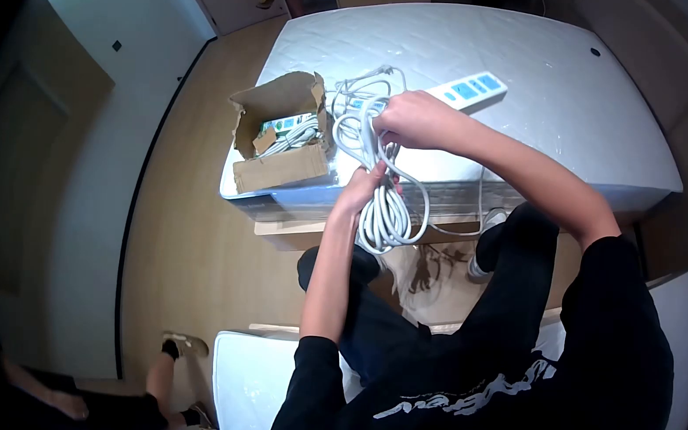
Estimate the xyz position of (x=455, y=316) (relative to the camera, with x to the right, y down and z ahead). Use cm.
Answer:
(41.3, 38.4, 90.3)

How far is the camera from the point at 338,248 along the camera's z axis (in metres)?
0.400

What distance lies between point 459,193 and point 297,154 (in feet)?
1.573

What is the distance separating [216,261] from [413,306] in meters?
0.931

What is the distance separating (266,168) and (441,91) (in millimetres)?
481

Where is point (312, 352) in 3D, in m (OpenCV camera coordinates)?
(-0.051, 0.202, 0.361)

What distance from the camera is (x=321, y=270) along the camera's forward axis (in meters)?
0.400

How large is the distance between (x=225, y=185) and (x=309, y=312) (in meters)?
0.638

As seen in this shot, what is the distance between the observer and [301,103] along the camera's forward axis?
0.909m

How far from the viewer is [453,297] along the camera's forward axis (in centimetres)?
95.1

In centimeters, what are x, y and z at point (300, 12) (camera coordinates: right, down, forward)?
(-38.5, -156.5, 164.5)

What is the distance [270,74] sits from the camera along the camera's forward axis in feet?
3.310

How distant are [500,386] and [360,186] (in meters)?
0.321

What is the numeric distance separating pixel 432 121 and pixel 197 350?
132.7cm

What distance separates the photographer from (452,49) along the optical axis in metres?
0.850

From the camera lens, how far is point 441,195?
721 millimetres

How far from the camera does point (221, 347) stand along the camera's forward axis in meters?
0.661

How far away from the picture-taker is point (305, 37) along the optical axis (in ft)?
3.365
